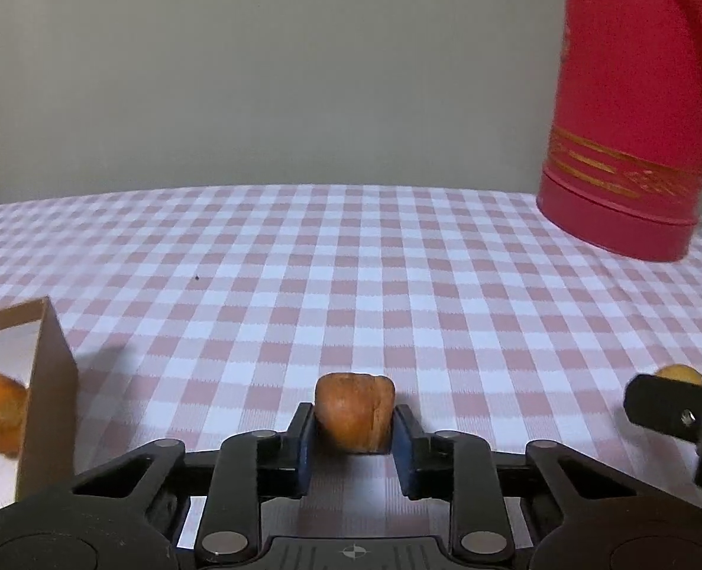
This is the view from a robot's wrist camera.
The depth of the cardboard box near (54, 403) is 5.4 in.
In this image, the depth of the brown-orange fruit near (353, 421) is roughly 5.3 in.
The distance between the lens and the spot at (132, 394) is 7.0 in.
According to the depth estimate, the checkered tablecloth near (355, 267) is 10.7 in from the camera.
